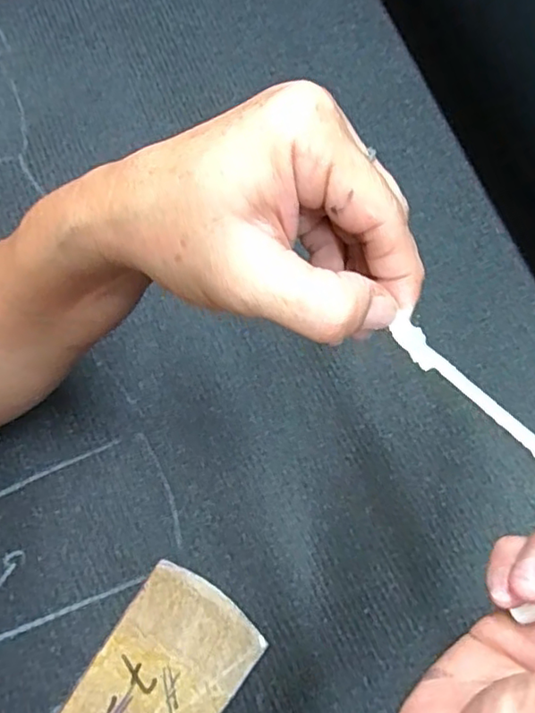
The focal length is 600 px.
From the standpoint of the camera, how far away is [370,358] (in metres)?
0.389

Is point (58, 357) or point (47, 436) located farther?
point (47, 436)

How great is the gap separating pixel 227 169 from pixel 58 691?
0.992ft

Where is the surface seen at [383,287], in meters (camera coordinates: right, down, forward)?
(0.035, -0.021, 0.182)

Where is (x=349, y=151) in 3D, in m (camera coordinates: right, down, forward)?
(0.023, -0.057, 0.167)

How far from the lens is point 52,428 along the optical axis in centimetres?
36.4

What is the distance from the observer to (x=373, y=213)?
17.1 cm

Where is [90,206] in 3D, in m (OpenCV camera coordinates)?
(-0.057, -0.049, 0.192)

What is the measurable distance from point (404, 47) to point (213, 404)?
0.317 metres

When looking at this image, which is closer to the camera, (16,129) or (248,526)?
(248,526)

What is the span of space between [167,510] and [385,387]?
0.502 ft

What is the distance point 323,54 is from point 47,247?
0.341 meters

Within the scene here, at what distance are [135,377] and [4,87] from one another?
0.806 ft

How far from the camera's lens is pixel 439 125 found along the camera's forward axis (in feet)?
1.460

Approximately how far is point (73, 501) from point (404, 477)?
197mm

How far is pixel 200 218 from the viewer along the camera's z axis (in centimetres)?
16.8

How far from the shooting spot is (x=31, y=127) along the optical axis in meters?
0.434

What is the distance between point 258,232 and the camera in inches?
6.80

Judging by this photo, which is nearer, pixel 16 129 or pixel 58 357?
pixel 58 357

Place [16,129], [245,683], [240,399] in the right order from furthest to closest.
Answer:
[16,129], [240,399], [245,683]

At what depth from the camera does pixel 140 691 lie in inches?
13.02

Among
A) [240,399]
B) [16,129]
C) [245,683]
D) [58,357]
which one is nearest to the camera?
[58,357]

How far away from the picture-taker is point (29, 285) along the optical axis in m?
0.229
